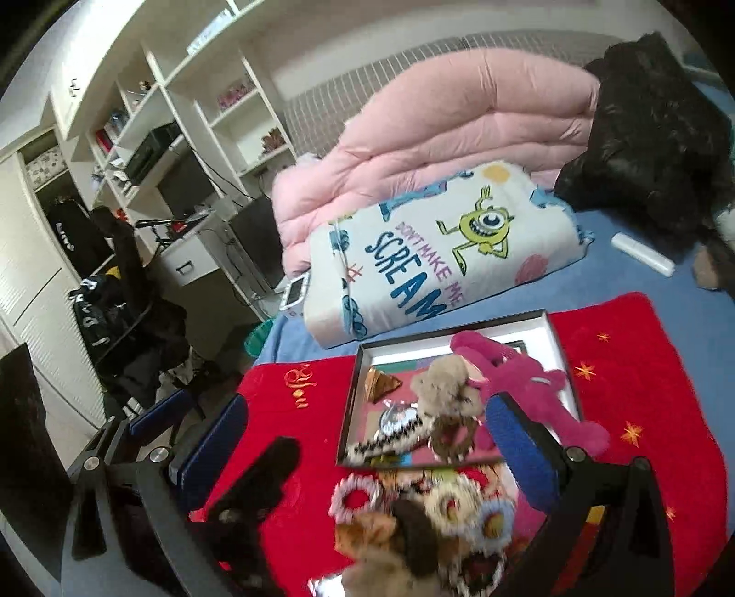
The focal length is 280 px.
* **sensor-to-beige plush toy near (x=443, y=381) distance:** 13.2 in
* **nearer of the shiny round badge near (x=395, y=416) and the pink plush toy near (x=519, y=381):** the pink plush toy
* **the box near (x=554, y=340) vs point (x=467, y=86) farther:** point (x=467, y=86)
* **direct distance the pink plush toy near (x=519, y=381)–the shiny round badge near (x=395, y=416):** 7.0 in
